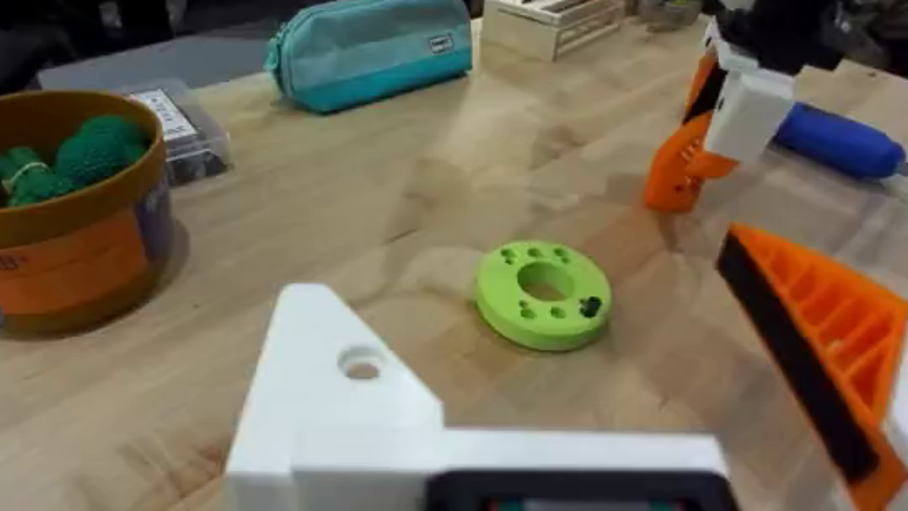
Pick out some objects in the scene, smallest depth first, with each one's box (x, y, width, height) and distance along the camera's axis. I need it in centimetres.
1. green toy vegetable: [54, 116, 93, 70]; 37.5 cm
2. green round disc: [476, 241, 135, 111]; 40.8 cm
3. clear plastic box: [116, 79, 117, 109]; 48.0 cm

